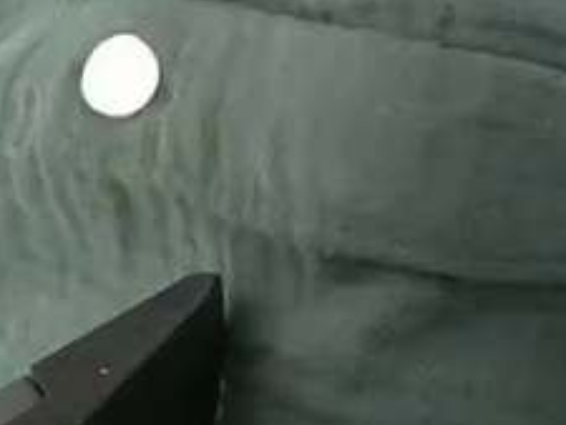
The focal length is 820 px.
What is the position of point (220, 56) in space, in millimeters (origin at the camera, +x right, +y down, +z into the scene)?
(-8, -20, 105)

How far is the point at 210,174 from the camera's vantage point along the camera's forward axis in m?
0.103

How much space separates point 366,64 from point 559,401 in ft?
0.159

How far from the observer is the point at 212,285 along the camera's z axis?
0.329 ft

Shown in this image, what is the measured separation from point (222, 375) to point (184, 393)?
0.72 inches

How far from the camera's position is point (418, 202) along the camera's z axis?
3.72 inches

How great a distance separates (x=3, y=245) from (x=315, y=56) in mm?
59

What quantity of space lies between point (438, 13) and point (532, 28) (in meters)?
0.011

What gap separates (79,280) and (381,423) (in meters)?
0.050

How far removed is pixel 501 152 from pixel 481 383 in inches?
1.13

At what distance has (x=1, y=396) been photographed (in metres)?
0.073

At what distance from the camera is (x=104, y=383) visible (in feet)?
0.241

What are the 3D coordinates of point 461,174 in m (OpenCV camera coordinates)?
(0.021, -0.004, 0.094)

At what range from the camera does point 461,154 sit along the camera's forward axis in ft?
0.306

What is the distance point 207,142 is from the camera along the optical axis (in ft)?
0.341

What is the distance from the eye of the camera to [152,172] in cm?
10.6

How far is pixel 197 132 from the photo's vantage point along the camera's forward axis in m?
0.105

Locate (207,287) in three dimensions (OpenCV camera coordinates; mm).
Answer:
(-9, 9, 99)
